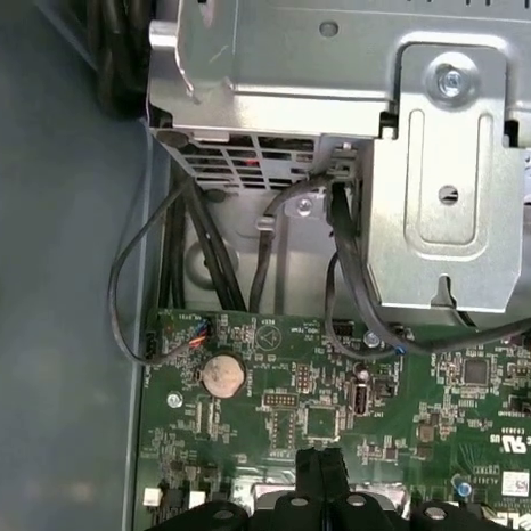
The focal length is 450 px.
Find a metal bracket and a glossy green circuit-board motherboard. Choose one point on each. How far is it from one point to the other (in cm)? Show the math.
Metal bracket: at (444, 190), depth ≈ 14.1 cm
Glossy green circuit-board motherboard: at (422, 426), depth ≈ 21.8 cm
Gap in the image plane ≈ 10.0 cm
Depth gap = 21.8 − 14.1 = 7.7 cm
Total distance = √(gap in the image plane² + depth gap²) = √(10.0² + 7.7²) = 12.6 cm
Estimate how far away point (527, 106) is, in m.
0.142
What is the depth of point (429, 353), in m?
0.205
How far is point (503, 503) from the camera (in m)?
0.218
